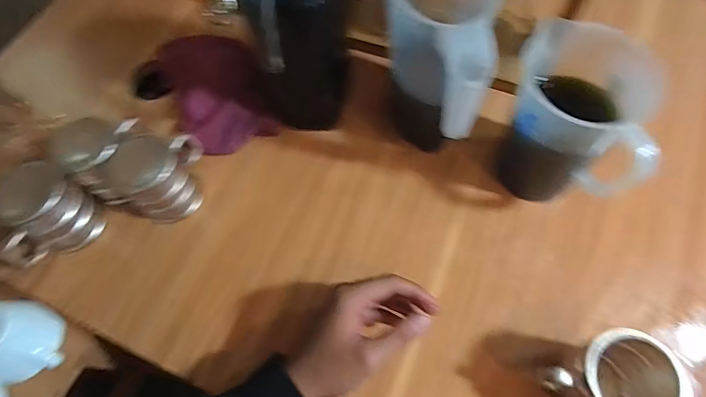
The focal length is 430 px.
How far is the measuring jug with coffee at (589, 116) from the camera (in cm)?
45.3
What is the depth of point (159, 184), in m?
0.467
